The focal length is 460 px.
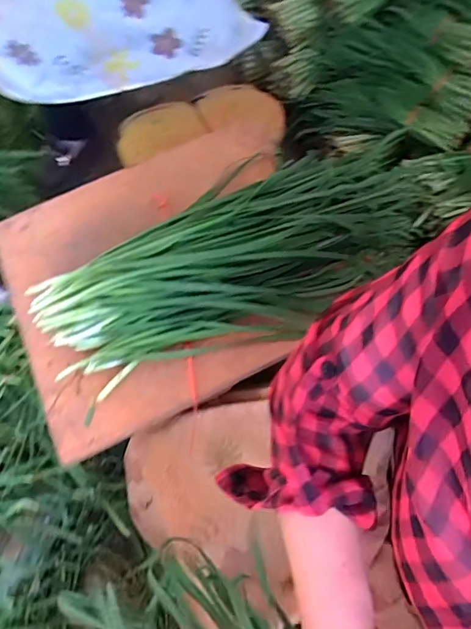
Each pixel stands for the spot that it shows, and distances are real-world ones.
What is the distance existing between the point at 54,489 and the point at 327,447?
1.541ft

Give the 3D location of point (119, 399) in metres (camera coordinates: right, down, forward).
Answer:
(-0.137, 0.100, 0.545)

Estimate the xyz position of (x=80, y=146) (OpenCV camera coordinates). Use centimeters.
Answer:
(-38.3, -41.7, 114.4)

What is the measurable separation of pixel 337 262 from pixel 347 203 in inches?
2.95

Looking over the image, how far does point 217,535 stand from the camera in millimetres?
555

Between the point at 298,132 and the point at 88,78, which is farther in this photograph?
the point at 298,132

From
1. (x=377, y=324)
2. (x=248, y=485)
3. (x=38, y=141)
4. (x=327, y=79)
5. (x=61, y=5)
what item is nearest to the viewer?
(x=377, y=324)

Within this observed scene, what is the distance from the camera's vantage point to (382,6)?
99.7 cm

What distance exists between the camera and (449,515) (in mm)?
257

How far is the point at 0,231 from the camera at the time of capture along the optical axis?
2.185 ft

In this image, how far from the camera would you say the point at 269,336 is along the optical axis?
0.569 meters

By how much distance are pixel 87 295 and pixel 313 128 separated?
75.8 cm

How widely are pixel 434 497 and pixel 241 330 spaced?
33.9 cm

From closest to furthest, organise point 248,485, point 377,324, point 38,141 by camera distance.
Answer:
point 377,324 → point 248,485 → point 38,141

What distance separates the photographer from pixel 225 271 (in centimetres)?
54.7

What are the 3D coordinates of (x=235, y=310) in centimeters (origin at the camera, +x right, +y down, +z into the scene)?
(0.0, -0.5, 55.8)

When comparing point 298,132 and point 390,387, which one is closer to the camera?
point 390,387

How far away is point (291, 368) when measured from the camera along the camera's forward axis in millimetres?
344

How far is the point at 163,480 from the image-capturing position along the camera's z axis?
575 mm

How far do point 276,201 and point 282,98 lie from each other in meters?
0.641

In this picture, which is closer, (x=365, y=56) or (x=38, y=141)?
(x=365, y=56)

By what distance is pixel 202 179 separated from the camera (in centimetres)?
70.0

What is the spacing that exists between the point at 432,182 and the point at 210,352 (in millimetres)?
550
